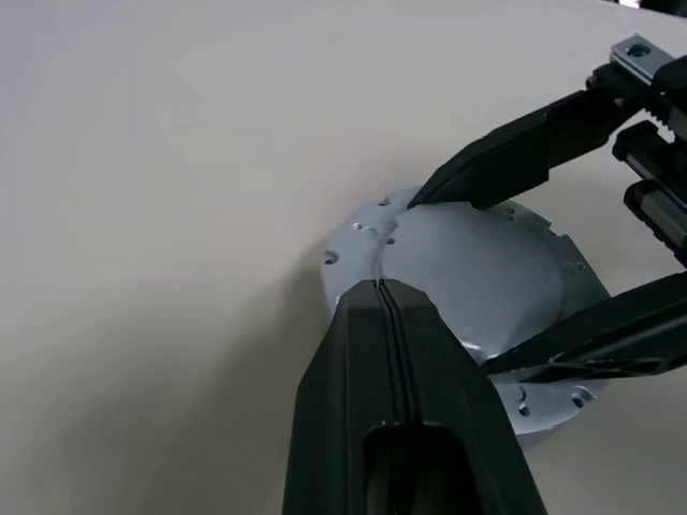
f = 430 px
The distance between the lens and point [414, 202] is 154 mm.
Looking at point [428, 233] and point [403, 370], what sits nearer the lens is point [403, 370].
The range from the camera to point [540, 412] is 112 mm.
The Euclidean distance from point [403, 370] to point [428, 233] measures 86 mm.
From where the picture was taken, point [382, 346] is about 67 mm away.
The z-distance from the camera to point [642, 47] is 132 mm.
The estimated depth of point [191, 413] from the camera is 134 mm.
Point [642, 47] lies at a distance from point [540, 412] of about 117 mm.
